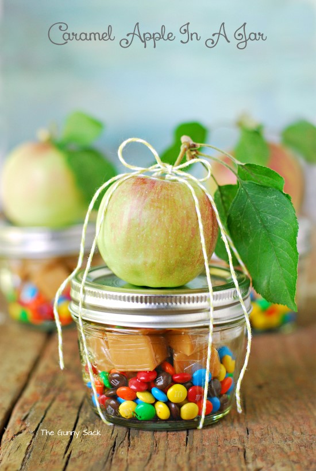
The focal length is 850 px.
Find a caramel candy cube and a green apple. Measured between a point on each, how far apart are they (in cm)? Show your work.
Caramel candy cube: at (137, 351), depth ~ 42.8 cm
Green apple: at (155, 232), depth ~ 42.4 cm
Offset in the image plane ~ 6.1 cm
Depth offset = 42.8 - 42.4 = 0.4 cm
Straight-line distance = sqrt(offset in the image plane**2 + depth offset**2) = sqrt(6.1**2 + 0.4**2) = 6.1 cm
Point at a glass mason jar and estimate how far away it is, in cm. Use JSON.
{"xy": [161, 348], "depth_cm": 43.0}
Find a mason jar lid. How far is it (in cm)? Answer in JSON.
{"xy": [159, 301], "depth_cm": 42.9}
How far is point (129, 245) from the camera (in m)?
0.427
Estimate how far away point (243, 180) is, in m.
0.453
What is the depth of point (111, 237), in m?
0.433
